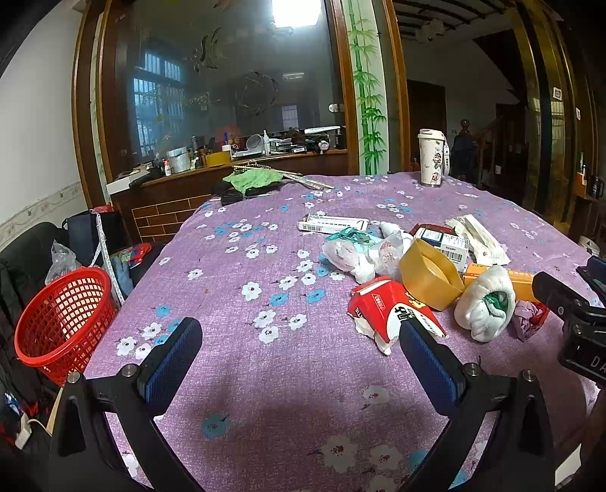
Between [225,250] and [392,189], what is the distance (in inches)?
19.39

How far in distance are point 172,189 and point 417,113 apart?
4.517m

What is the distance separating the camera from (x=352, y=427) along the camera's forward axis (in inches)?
4.73

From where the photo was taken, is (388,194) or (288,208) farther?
(388,194)

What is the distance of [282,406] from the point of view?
5.53 inches

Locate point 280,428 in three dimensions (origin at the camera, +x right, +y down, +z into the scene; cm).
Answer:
(-1.4, 12.0, 12.4)

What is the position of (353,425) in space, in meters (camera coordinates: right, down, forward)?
(0.035, 0.116, 0.121)

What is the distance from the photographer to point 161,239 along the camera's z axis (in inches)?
40.34

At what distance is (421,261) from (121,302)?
2.944ft

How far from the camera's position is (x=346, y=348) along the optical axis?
0.184m

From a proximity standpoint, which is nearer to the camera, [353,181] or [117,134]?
[353,181]

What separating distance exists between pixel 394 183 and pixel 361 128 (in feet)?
1.618

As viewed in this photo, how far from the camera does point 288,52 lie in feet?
2.564

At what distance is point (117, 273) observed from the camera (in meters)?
0.737

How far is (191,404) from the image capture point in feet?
0.453

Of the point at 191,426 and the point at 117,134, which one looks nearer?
the point at 191,426

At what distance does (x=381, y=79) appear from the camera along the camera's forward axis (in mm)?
851
